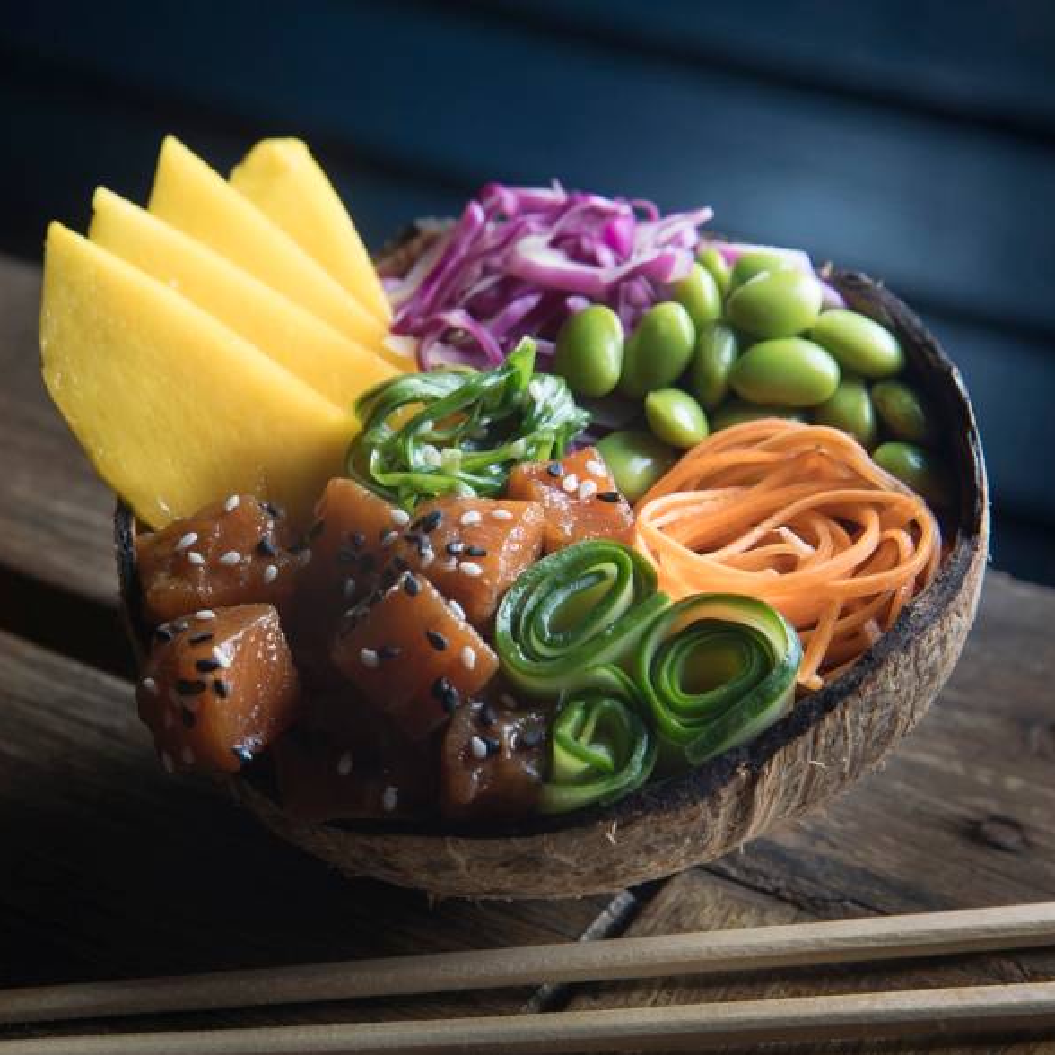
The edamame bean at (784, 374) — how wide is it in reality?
11 millimetres.
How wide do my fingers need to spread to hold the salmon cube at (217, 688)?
21 millimetres.
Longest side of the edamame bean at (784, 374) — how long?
16 millimetres.
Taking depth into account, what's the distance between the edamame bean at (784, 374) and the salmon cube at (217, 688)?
109 millimetres.
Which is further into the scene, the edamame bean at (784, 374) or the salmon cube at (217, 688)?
The edamame bean.
